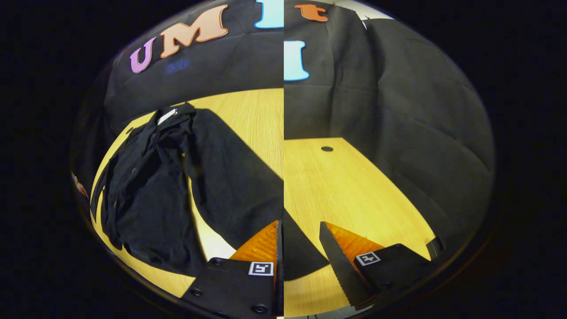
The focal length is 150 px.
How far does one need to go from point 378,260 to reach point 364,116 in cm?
87.1

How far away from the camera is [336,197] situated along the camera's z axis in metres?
0.35

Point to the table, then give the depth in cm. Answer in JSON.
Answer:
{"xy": [354, 190], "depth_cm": 35.9}

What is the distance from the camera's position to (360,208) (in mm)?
299

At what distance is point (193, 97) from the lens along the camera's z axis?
24.37 inches

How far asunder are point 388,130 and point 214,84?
1023 mm

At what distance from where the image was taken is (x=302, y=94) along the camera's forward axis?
0.63 m

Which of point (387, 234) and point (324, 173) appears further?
point (324, 173)

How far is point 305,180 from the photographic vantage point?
1.386 feet

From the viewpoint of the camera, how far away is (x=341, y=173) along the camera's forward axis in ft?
1.43

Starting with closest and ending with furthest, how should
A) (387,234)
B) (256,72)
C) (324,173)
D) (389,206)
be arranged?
(387,234) < (389,206) < (324,173) < (256,72)

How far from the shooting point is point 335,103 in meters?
0.65

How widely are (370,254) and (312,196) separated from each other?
0.30m

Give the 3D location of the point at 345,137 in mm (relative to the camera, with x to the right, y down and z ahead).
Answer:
(364, -237, 754)

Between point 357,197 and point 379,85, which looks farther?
point 379,85

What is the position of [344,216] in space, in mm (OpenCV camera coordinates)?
(138, 106, 287)

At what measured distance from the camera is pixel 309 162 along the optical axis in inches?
20.24

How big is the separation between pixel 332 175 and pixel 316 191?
9.4 cm
